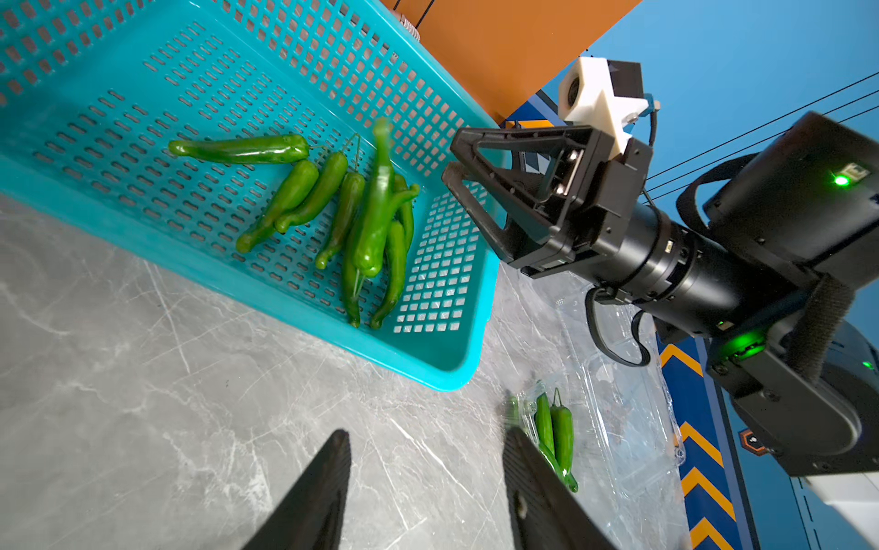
Query: Is the teal basket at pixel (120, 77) at a distance of less than 0.19 meters from the tips of the gripper fingers? Reply YES or NO.
Result: NO
Query: tcp to the pepper at pixel (270, 150) along the approach axis, how far
Result: 0.213 meters
Query: In the image from the wrist camera, what shift lines the gripper up on the pepper at pixel (270, 150)?
Result: left 0.135 meters, up 0.056 meters
